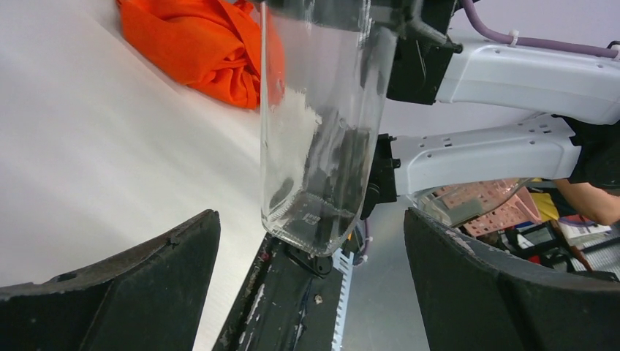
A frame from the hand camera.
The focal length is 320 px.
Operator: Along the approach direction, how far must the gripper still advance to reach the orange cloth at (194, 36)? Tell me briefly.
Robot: Roughly 31.1 cm ahead of the tips.
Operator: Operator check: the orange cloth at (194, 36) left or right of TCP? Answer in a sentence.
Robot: The answer is left.
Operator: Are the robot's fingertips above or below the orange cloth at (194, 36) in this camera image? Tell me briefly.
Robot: The robot's fingertips appear below the orange cloth at (194, 36) in the camera image.
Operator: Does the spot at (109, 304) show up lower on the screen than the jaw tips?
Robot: Yes.
